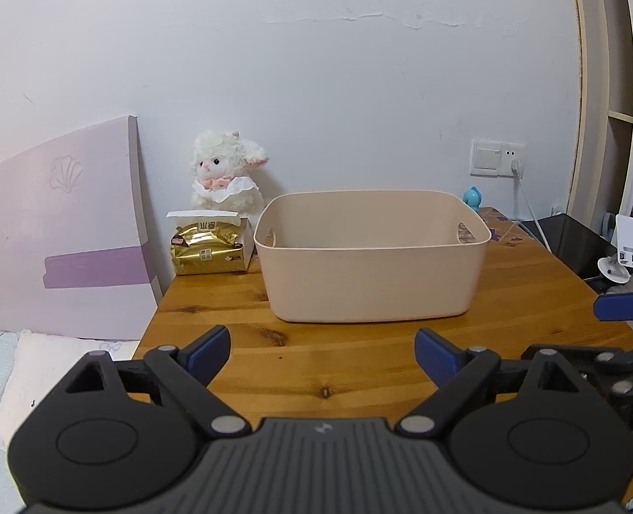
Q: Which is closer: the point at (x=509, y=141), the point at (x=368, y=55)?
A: It looks like the point at (x=368, y=55) is nearer.
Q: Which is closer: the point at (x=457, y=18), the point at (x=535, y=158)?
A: It looks like the point at (x=457, y=18) is nearer.
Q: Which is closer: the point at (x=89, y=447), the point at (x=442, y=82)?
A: It looks like the point at (x=89, y=447) is nearer.
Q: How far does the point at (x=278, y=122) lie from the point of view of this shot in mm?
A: 655 mm.
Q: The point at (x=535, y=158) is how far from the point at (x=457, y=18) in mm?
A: My estimate is 435 mm.
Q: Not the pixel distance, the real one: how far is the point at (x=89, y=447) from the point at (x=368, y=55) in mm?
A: The distance is about 738 mm.
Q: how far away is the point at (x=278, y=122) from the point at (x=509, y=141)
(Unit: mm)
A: Estimated: 585 mm.
